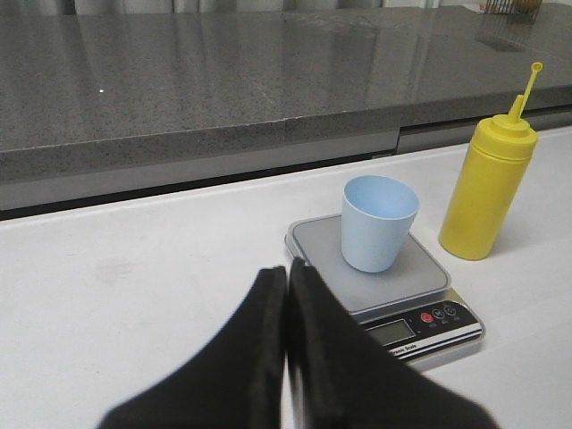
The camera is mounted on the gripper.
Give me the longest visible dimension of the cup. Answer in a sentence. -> Based on the photo, the length of the cup is estimated at 3.9 in.
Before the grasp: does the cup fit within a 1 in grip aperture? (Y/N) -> N
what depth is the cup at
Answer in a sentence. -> Measured from the camera, the cup is 18.2 in away.
